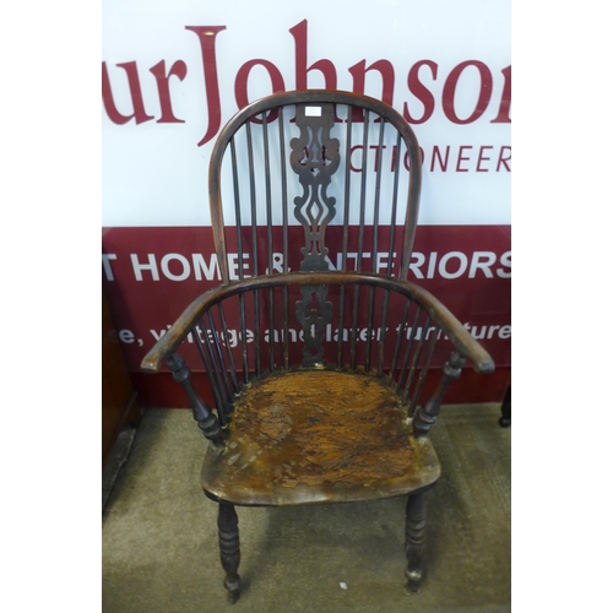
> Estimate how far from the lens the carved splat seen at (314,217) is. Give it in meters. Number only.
1.56
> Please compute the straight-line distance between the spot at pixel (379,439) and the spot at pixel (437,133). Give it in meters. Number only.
0.77
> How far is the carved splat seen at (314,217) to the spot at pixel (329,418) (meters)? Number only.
0.51
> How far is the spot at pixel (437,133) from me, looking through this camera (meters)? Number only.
1.53
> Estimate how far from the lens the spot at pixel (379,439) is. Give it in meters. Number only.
1.38
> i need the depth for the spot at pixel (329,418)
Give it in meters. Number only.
1.44
